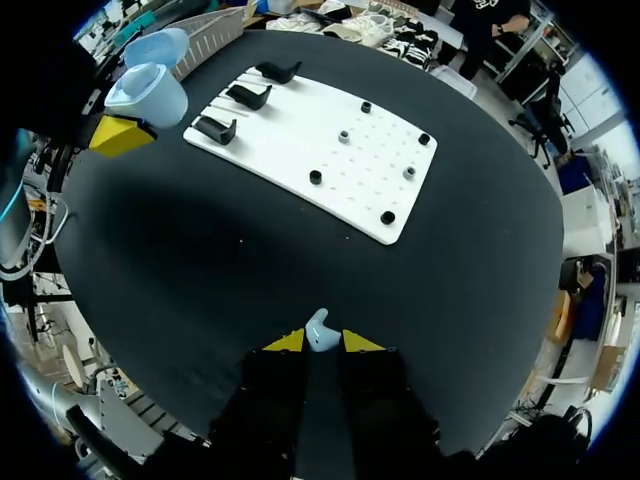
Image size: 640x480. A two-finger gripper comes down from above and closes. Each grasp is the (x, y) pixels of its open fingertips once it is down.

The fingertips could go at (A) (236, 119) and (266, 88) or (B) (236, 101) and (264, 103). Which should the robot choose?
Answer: A

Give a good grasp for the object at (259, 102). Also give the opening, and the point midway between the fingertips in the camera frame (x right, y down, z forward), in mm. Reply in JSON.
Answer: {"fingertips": [[239, 113], [259, 92]], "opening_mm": 42, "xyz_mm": [-94, -186, 204]}

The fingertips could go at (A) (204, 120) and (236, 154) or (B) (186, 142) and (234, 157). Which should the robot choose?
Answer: A

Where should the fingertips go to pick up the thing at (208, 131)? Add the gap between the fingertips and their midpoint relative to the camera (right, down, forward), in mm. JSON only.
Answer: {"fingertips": [[208, 149], [229, 121]], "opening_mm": 43, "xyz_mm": [-124, -137, 198]}

